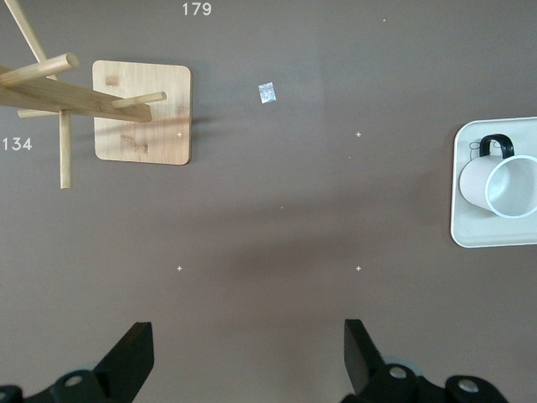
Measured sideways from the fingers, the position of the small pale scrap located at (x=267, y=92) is 0.003 m right.
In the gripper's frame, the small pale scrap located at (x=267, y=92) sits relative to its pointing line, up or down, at 0.213 m up.
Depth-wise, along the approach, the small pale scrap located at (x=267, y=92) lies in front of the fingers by 0.388 m.
